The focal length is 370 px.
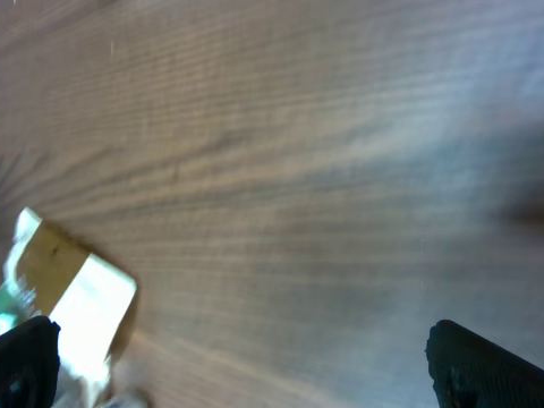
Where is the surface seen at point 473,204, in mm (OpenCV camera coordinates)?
(69, 0, 129)

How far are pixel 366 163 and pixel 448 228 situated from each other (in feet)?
0.123

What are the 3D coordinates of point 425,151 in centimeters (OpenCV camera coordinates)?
(5.5, -1.9, 13.5)

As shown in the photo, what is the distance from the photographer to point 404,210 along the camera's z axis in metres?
0.142

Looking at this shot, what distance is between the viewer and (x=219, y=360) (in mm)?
204

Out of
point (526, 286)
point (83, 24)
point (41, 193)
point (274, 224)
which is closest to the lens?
point (526, 286)

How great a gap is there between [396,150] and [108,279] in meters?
0.192

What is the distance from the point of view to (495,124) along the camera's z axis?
123 mm

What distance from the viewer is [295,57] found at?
0.513 feet

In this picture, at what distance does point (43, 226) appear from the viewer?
274mm

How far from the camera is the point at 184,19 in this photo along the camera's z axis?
7.28 inches

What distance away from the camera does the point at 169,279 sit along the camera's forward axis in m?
0.217

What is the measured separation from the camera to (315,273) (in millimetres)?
165

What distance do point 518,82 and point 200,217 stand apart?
0.484 ft

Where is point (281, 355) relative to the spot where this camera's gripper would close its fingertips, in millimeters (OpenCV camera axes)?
(10, 40, 86)

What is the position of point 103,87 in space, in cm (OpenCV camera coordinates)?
(-10.7, -7.4, 22.7)

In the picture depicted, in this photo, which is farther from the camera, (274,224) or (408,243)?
(274,224)

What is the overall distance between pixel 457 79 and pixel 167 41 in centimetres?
14.3

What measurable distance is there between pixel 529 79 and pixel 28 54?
1.037 ft

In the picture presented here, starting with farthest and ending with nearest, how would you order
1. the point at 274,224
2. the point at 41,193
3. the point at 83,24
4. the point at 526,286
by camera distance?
the point at 41,193 > the point at 83,24 > the point at 274,224 > the point at 526,286

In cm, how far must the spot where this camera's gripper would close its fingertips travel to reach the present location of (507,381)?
5.5

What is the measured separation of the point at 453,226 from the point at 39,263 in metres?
0.264

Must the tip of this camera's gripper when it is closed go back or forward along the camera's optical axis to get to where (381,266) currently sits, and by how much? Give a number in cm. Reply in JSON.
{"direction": "forward", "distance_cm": 5.4}

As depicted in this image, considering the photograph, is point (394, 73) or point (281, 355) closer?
point (394, 73)

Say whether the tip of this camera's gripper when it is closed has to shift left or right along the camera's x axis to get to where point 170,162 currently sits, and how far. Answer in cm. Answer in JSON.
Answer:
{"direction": "left", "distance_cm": 5.2}

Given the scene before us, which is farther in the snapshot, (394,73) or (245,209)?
(245,209)

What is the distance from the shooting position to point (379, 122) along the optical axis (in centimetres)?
14.2
